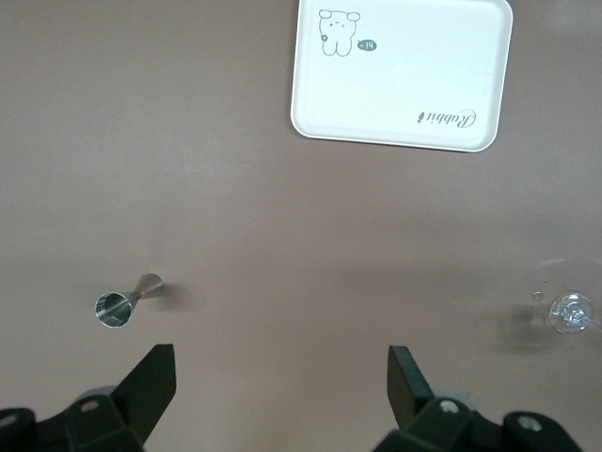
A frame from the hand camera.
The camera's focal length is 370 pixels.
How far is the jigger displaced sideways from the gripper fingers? Left: 237 millimeters
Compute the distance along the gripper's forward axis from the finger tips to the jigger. 308 millimeters
